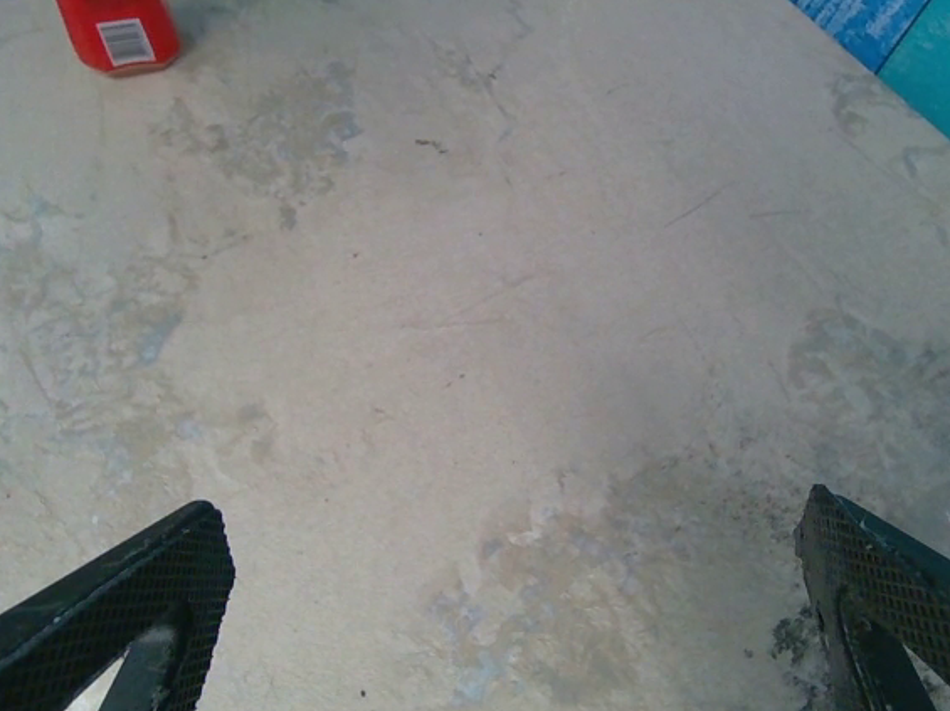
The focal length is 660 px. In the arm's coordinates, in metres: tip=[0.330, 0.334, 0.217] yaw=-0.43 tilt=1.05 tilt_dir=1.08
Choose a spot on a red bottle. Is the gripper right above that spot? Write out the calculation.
Red bottle: pixel (116, 14)
Where the gripper would land: (460, 657)
Error right in the picture: about -0.224 m
Error up in the picture: about 0.337 m
Picture right, in the arm's axes = (cos(yaw), sin(yaw)) = (cos(-0.43), sin(-0.43)) = (0.909, -0.417)
Picture up, in the arm's axes = (-sin(yaw), cos(yaw)) = (0.417, 0.909)
Move = error right * picture right + error up * picture up = -0.224 * (0.909, -0.417) + 0.337 * (0.417, 0.909) = (-0.063, 0.400) m
Goal = tip + move = (0.330, 0.334) + (-0.063, 0.400) = (0.267, 0.734) m
Length of the move = sqrt((-0.063)^2 + 0.400^2) = 0.405 m
Lined up (within 0.02 m)? 0.405 >= 0.02, so no
